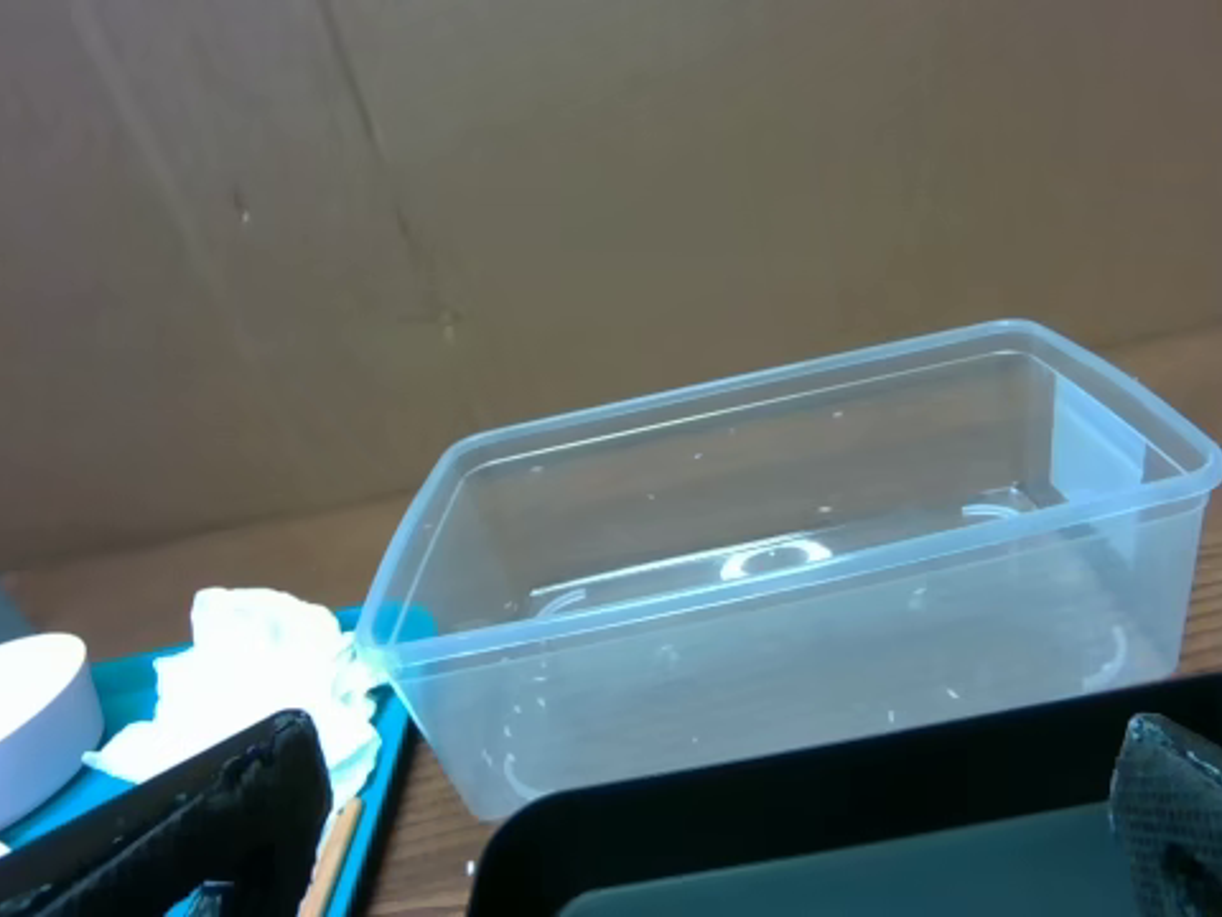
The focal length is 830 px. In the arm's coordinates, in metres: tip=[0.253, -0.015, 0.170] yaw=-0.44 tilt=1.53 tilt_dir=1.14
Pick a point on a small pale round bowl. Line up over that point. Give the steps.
Small pale round bowl: at (1, 773)
Going straight down, the gripper lands: below the image
Gap right in the image ≈ -0.353 m
Gap up in the image ≈ 0.186 m
Image right, in the arm's axes = (cos(yaw), sin(yaw)) = (cos(-0.44), sin(-0.44)) = (0.905, -0.426)
Image up, in the arm's axes = (-sin(yaw), cos(yaw)) = (0.426, 0.905)
Move = gap right * image right + gap up * image up = -0.353 * (0.905, -0.426) + 0.186 * (0.426, 0.905) = (-0.240, 0.319) m
Target = tip + move = (0.253, -0.015) + (-0.240, 0.319) = (0.013, 0.304) m
Distance to move = sqrt((-0.240)^2 + 0.319^2) = 0.399 m
Lined up already (within 0.02 m)? 0.399 >= 0.02, so no
